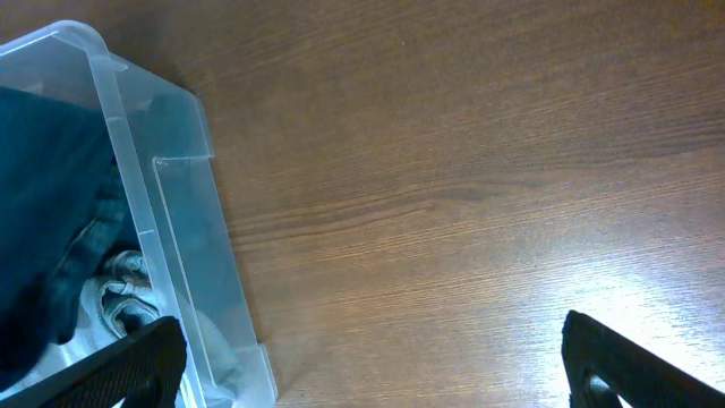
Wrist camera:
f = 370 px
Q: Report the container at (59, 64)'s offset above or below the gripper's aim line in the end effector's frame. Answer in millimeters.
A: It's 52 mm up in the gripper's frame.
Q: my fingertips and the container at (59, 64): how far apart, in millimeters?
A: I estimate 325 mm.
